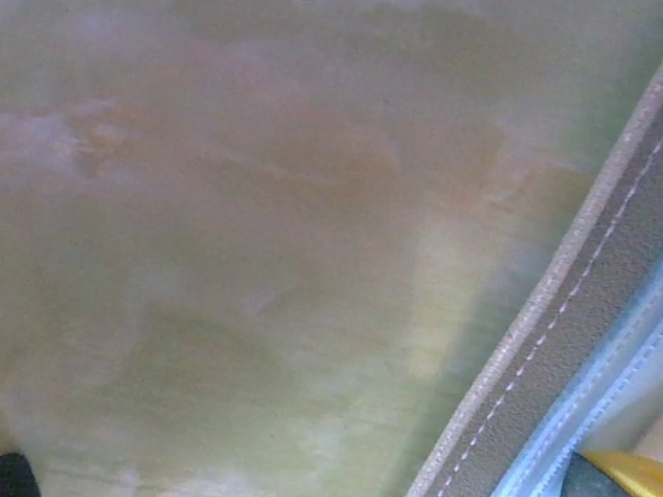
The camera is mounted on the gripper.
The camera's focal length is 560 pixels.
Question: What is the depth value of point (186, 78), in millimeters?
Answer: Depth: 67 mm.

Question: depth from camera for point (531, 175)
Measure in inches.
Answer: Roughly 3.2 in from the viewpoint.

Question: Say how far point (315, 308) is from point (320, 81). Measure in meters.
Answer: Roughly 0.032 m in a straight line.

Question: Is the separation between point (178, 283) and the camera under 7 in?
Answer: Yep

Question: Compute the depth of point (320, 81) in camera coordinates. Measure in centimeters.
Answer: Close to 7.0 cm.

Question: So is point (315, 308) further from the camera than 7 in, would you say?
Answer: Nope

